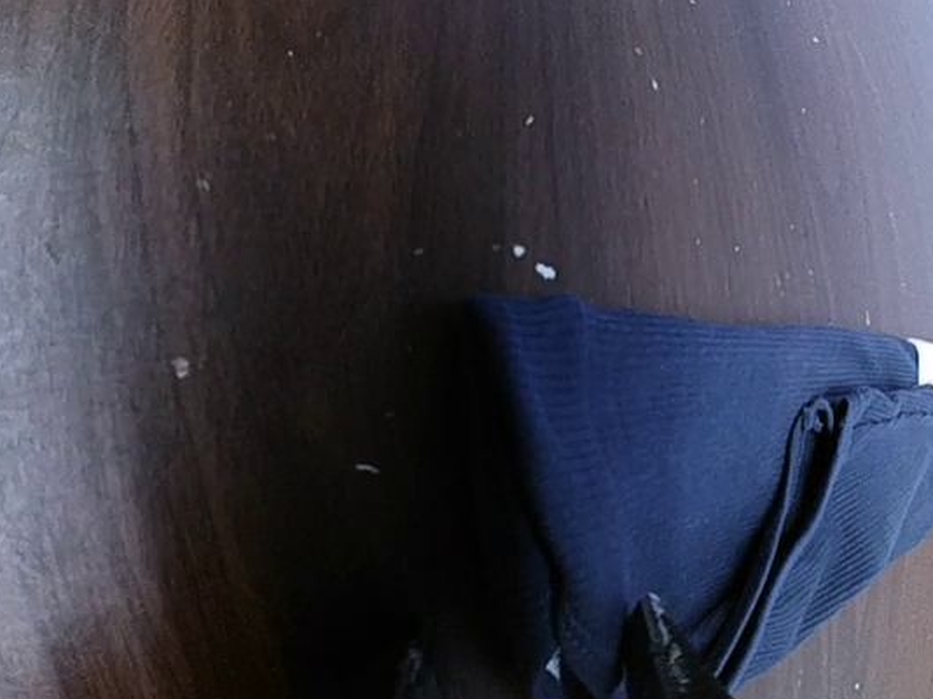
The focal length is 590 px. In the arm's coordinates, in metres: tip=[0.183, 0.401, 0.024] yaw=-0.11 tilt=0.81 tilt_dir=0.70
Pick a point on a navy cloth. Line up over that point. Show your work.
Navy cloth: at (739, 472)
Going straight down, the gripper lands at: (538, 645)
Error right in the image ≈ 0.062 m
Error up in the image ≈ 0.025 m
Image right, in the arm's axes = (cos(yaw), sin(yaw)) = (cos(-0.11), sin(-0.11)) = (0.994, -0.110)
Image up, in the arm's axes = (-sin(yaw), cos(yaw)) = (0.110, 0.994)
Move = error right × image right + error up × image up = 0.062 × (0.994, -0.110) + 0.025 × (0.110, 0.994) = (0.064, 0.018) m
New position = tip + move = (0.183, 0.401) + (0.064, 0.018) = (0.247, 0.419) m
Length of the move = √(0.064² + 0.018²) = 0.066 m
Already lined up (within 0.02 m)? 0.066 ≥ 0.02, so no
